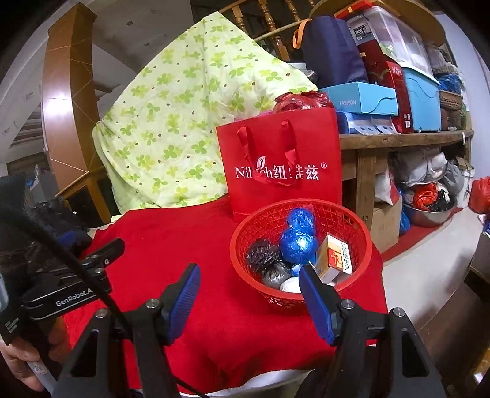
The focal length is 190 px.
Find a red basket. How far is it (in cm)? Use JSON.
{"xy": [334, 219], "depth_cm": 35.8}
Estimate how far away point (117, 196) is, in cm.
113.2
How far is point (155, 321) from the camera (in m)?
0.071
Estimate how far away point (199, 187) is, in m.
1.075
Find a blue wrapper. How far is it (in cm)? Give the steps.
Pixel: (300, 219)
Opposite edges: (288, 214), (314, 224)
Size in pixels = sqrt((314 - 288)^2 + (224 - 214)^2) = 28 px
True size ≈ 4.9 cm
Distance from the camera = focal length * true size / size in pixels = 190 * 4.9 / 28 = 33.3 cm
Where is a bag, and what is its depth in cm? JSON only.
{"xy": [278, 156], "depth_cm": 45.1}
